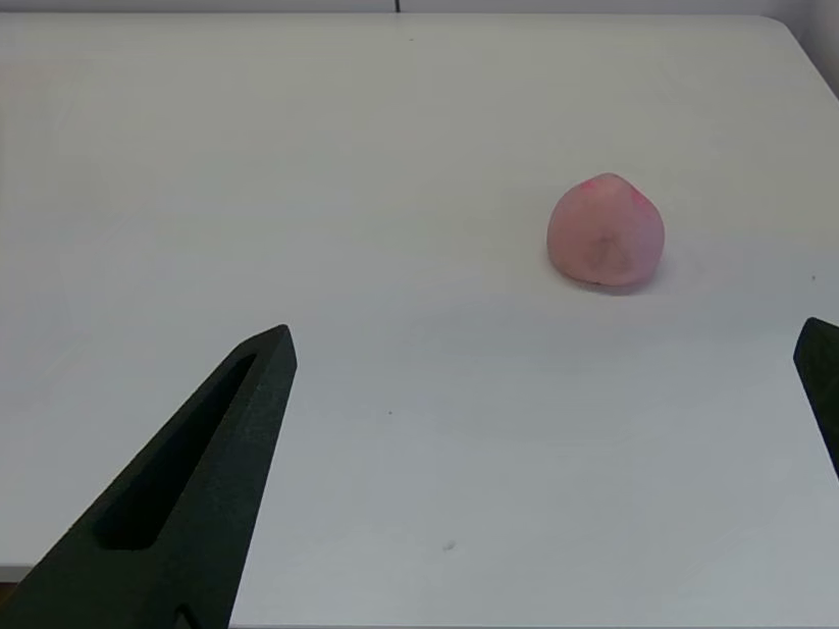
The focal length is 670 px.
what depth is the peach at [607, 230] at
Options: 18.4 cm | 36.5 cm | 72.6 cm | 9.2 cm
36.5 cm
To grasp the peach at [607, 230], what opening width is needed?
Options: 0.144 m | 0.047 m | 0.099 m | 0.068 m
0.068 m
